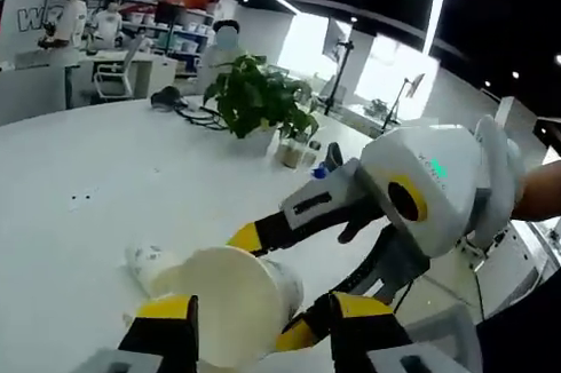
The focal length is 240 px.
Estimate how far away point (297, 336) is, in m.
0.138
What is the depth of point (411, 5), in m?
2.824
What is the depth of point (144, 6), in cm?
376.4
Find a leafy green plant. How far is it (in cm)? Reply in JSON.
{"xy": [253, 97], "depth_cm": 67.3}
